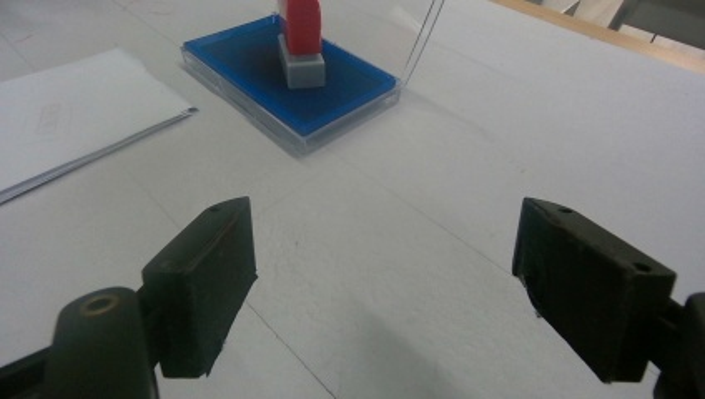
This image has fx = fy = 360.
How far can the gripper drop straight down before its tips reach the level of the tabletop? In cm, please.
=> Approx. 5.7 cm.
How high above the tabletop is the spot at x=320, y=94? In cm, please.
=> Approx. 1.5 cm.
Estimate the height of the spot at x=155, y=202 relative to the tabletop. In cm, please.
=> Approx. 0.0 cm.
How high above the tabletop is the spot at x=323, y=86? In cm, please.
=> Approx. 1.6 cm.
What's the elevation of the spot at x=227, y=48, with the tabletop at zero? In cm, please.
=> Approx. 1.5 cm.
